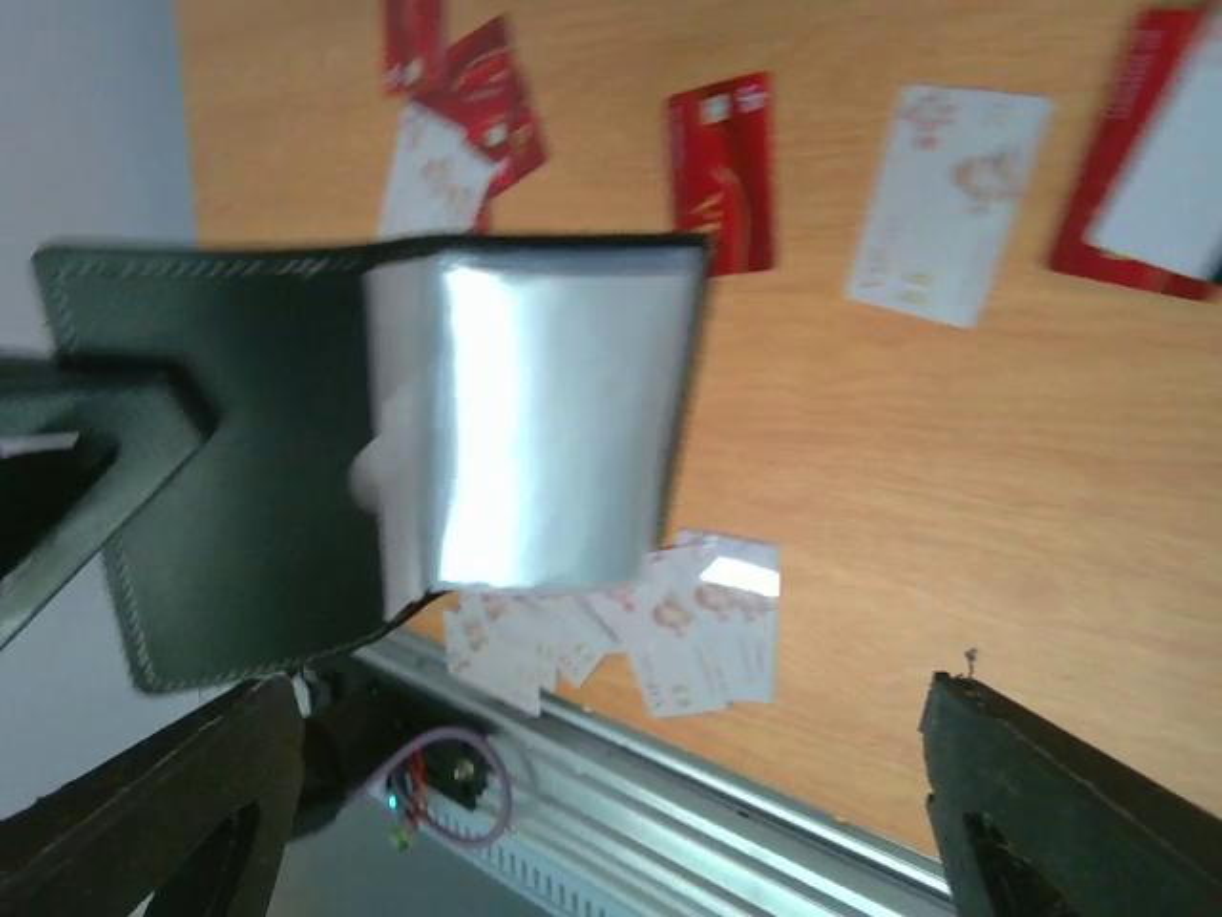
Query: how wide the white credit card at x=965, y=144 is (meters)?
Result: approximately 0.052 meters
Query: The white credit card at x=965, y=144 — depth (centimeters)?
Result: approximately 28.4 centimeters
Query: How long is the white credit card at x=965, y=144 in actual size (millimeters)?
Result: approximately 84 millimeters
